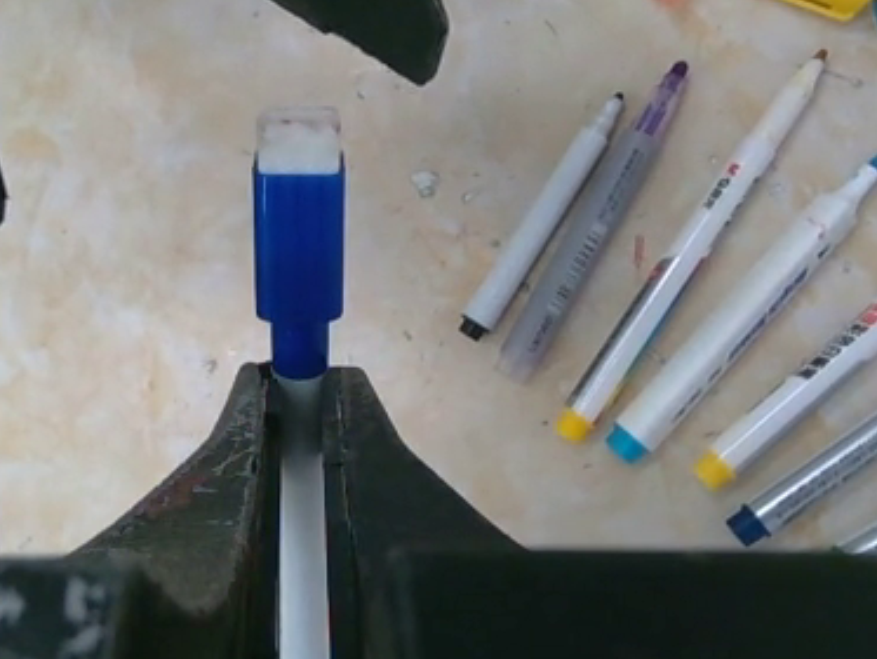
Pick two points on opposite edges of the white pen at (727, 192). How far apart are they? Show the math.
Real span ~ 13.2 cm
Endpoints: (567, 436), (822, 49)
Apparent span = sqrt((822 - 567)**2 + (436 - 49)**2) = 463 px
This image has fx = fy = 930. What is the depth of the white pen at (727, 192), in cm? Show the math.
Distance = focal length * real span / apparent span = 930 * 13.2 / 463 = 26.5 cm
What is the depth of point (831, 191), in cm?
26.0
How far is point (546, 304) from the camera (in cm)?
26.5
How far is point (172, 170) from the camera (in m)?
0.312
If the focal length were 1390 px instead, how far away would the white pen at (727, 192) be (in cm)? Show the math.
Distance = focal length * real span / apparent span = 1390 * 13.2 / 463 = 39.6 cm
